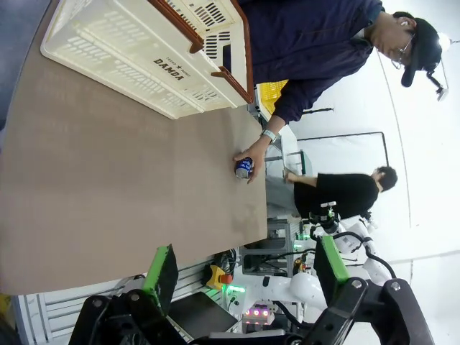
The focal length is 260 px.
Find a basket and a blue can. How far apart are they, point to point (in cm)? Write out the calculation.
Basket: pixel (155, 50), depth ≈ 33.5 cm
Blue can: pixel (243, 168), depth ≈ 96.4 cm
Difference in the image plane ≈ 21.5 cm
Depth difference = 96.4 − 33.5 = 62.9 cm
Total distance = √(difference in the image plane² + depth difference²) = √(21.5² + 62.9²) = 66.5 cm
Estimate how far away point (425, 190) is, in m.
3.753
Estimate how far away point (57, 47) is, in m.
0.281
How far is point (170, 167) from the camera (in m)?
0.599
